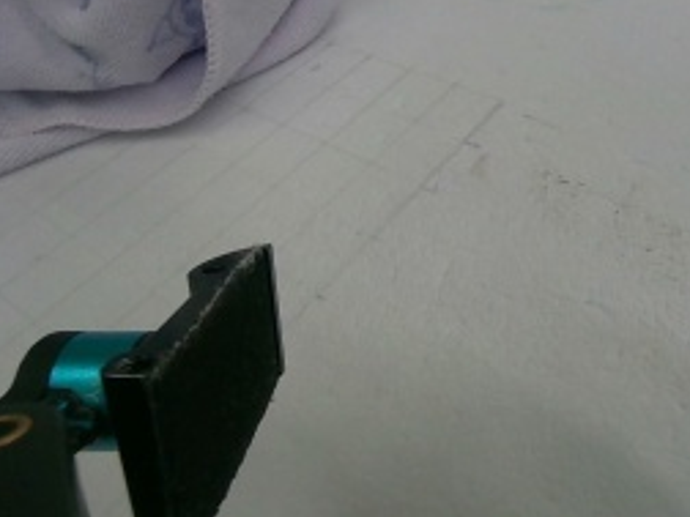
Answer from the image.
| camera-to-spot at pixel [655, 67] distance | 8 in |
| the spot at pixel [69, 392] distance to camera | 3 in |
| the spot at pixel [67, 318] z distance from camera | 7 in |
